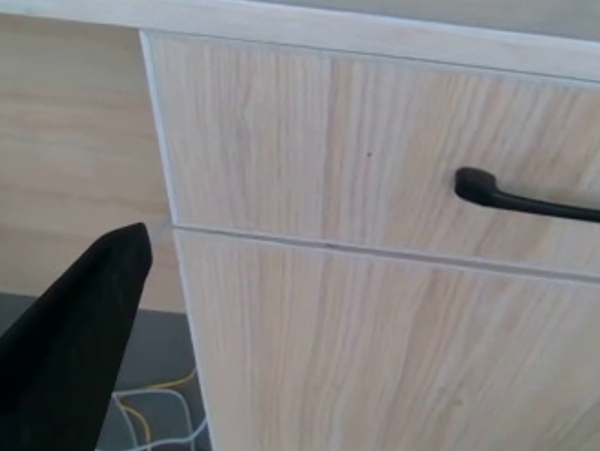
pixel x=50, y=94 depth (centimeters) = 96.6
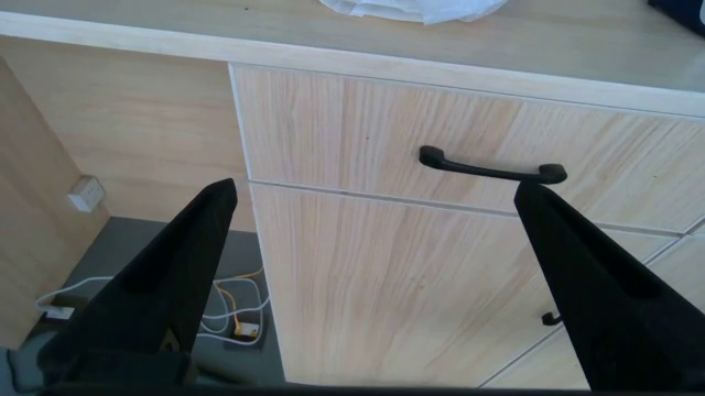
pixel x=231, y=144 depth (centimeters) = 101.3
